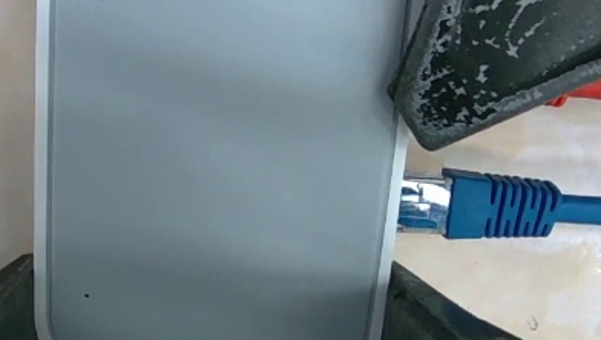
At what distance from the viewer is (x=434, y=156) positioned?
160mm

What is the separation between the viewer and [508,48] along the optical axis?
0.11 metres

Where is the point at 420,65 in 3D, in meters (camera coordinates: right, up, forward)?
(0.019, 0.017, 0.114)

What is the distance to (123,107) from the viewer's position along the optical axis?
0.12 meters

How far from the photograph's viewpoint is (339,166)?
126 millimetres

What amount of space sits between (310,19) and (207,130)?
27 mm

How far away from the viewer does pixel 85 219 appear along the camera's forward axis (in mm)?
122

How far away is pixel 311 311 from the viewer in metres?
0.13

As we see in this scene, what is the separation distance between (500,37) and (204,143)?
0.173ft

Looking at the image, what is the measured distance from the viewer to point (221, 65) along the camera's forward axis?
0.12 metres

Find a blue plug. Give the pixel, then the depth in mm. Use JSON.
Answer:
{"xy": [495, 205], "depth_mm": 139}

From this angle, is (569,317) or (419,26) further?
(569,317)

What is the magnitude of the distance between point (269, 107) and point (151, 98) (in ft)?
0.07

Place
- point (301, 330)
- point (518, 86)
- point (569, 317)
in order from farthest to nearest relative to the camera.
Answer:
point (569, 317), point (301, 330), point (518, 86)

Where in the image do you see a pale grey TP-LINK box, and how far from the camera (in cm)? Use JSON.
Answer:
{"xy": [221, 100], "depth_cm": 12.1}

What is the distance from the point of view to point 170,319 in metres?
0.13

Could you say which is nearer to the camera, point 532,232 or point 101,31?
point 101,31

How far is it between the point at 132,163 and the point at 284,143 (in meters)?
0.03

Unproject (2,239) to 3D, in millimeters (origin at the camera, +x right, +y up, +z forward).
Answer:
(-68, -16, 142)
